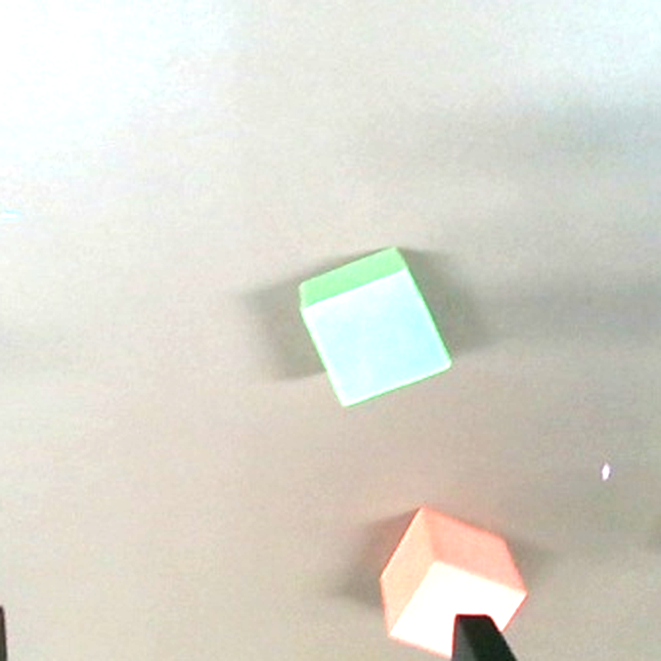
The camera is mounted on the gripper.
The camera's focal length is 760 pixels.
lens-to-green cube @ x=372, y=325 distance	16 in.
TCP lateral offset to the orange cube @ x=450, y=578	Right: 4 in.
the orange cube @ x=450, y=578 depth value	18 in.
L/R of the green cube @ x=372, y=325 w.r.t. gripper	Right.
